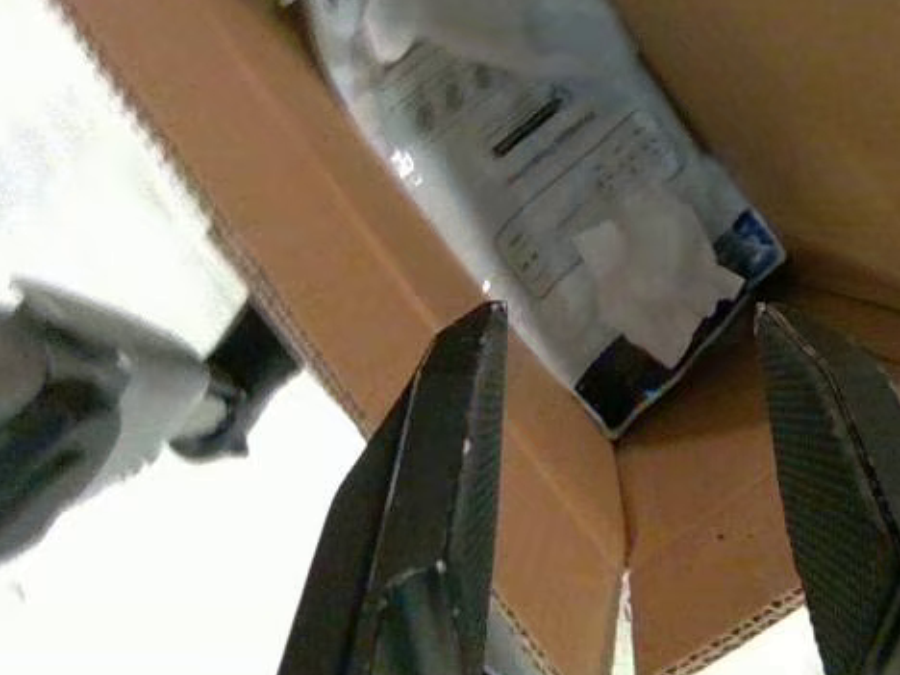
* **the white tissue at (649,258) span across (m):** 0.07
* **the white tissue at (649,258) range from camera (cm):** 41
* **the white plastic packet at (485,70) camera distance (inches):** 16
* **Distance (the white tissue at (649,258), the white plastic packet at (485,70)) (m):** 0.13
